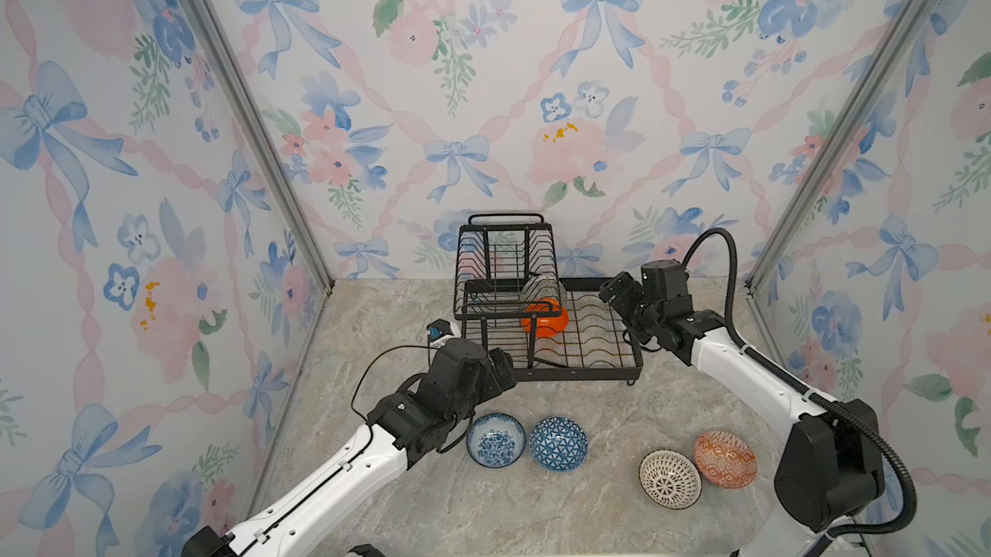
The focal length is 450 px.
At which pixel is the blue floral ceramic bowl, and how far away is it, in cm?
(496, 439), 93.0 cm
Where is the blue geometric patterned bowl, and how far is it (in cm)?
(558, 443), 92.3 cm
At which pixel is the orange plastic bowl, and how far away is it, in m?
(547, 327), 1.086 m
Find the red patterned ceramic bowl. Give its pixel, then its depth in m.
(723, 459), 0.902 m
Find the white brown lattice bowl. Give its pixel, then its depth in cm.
(669, 478), 87.5 cm
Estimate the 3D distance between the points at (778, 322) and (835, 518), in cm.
76.3
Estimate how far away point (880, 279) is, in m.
0.83
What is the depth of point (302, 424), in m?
0.97
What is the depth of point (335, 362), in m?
1.07
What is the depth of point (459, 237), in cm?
98.0
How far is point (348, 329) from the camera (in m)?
1.13
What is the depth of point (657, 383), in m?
1.03
